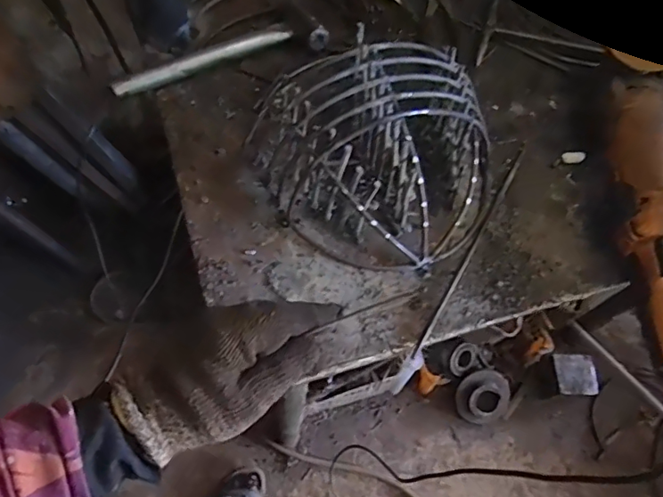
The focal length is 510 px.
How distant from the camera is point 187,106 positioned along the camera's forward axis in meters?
0.561

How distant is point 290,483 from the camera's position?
1.205 meters

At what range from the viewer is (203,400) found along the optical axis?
331 millimetres

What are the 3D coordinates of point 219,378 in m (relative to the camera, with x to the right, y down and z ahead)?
(-0.073, 0.085, 0.333)

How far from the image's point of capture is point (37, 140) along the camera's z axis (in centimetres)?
110.6

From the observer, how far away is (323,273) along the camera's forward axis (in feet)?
1.558

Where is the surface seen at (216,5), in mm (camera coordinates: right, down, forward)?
(-143, -300, 631)

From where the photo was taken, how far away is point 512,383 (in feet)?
4.284

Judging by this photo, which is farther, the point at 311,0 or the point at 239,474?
the point at 239,474

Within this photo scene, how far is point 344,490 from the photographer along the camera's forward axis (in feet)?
3.952

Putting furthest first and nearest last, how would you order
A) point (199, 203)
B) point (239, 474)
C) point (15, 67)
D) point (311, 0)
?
point (239, 474), point (15, 67), point (311, 0), point (199, 203)

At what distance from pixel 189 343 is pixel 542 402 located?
1.195 m

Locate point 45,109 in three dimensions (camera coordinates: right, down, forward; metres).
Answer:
(-0.597, -0.290, 1.066)

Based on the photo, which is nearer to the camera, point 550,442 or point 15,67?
point 15,67

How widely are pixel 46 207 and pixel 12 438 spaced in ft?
4.791

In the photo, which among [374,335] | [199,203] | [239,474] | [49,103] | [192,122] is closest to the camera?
[374,335]

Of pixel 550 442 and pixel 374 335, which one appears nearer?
pixel 374 335

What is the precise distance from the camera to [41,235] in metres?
1.291

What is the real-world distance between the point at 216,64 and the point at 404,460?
1029mm

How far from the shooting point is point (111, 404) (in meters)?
0.329

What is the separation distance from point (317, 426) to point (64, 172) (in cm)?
85.9

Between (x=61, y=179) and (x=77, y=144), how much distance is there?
0.334 ft

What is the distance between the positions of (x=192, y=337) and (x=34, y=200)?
1.426m
